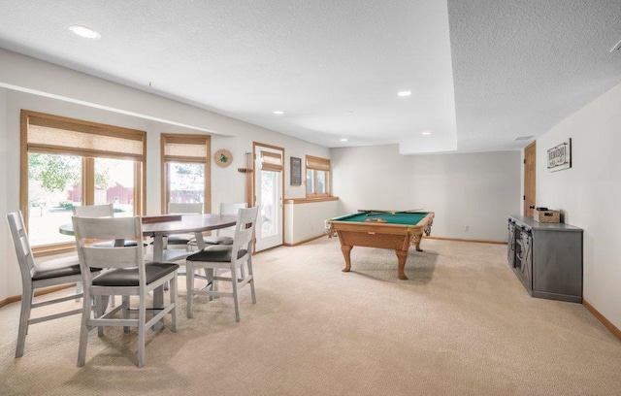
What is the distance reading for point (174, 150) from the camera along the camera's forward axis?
4.78 meters

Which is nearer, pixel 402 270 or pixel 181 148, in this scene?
pixel 402 270

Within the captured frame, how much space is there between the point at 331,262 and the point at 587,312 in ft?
10.1

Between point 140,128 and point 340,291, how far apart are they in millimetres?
3649

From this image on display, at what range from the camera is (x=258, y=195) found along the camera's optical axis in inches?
218

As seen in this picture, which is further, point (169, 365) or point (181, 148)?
point (181, 148)

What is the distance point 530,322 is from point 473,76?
7.27 ft

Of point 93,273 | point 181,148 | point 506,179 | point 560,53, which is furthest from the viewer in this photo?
point 506,179

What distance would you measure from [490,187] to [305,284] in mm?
5107

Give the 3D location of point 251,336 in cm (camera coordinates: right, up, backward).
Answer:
(-48, -113, -244)

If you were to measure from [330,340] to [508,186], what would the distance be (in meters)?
5.95

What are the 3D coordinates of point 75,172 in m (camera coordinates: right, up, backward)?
(-3.01, 0.33, -3.83)

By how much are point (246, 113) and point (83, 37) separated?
2.38 metres

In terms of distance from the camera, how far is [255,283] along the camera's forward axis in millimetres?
3760

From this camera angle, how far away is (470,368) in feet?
6.56

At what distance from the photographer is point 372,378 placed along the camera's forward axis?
191 cm

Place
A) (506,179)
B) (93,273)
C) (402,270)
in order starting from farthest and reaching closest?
(506,179) → (402,270) → (93,273)

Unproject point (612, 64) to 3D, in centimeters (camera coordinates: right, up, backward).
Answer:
(214, 94, -212)

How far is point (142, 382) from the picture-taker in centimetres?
184

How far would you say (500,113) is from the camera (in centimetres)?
344

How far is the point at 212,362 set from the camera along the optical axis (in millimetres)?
2072

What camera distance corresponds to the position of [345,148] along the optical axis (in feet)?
26.1

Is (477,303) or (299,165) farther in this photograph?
(299,165)
